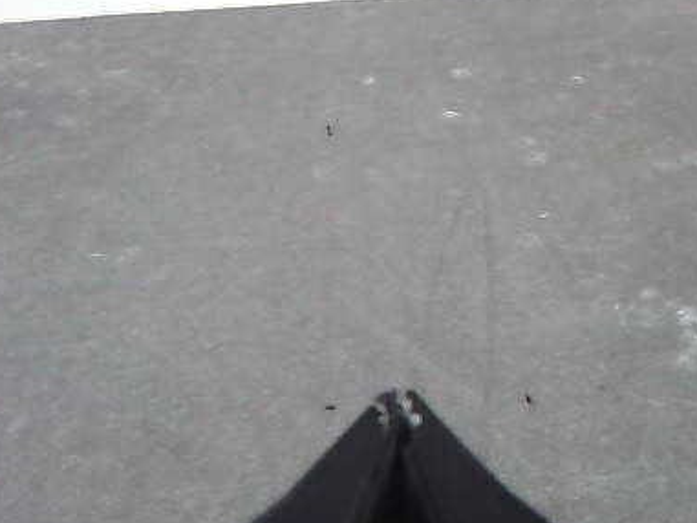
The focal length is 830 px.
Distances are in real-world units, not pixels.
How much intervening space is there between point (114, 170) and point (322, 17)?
29.4cm

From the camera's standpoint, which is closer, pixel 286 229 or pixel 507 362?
pixel 507 362

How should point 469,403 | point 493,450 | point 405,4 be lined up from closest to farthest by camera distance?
point 493,450, point 469,403, point 405,4

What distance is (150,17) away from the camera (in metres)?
0.743

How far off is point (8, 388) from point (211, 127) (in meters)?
0.243

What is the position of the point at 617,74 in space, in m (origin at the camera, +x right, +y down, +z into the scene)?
(0.185, -0.129, 0.562)

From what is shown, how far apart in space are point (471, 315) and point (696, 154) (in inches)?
7.68

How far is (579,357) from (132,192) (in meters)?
0.265

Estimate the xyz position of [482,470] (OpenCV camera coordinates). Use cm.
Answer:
(1.6, 2.6, 10.2)

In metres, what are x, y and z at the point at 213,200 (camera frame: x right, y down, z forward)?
(-0.073, -0.033, 0.454)

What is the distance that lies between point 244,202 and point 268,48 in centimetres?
24.7

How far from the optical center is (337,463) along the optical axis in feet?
0.346

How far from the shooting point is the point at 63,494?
28.9 cm

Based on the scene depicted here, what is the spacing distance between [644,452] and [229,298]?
0.188 m

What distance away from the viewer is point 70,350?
0.354 meters

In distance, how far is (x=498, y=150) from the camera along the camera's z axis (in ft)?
1.570

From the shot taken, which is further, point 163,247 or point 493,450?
point 163,247

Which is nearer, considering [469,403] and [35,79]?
[469,403]

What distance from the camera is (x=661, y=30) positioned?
625 mm

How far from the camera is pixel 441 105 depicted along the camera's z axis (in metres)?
0.541

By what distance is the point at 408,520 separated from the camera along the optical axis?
0.360 feet

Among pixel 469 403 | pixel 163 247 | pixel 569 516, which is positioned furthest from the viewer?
pixel 163 247

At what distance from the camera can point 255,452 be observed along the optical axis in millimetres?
297
